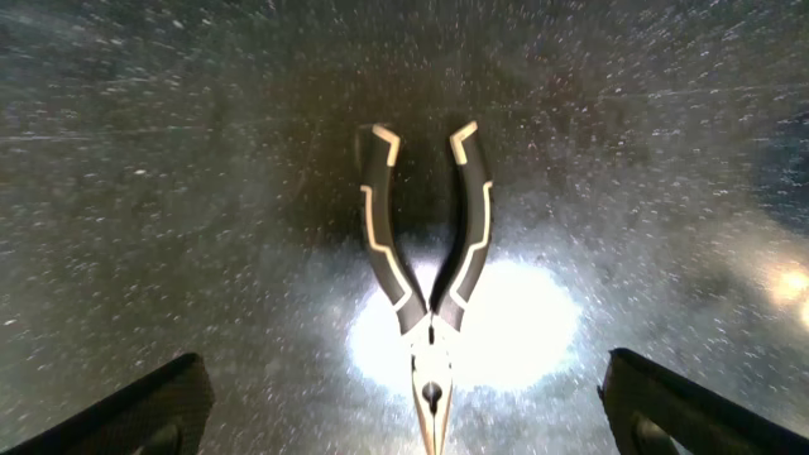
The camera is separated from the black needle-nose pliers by 0.20 m.
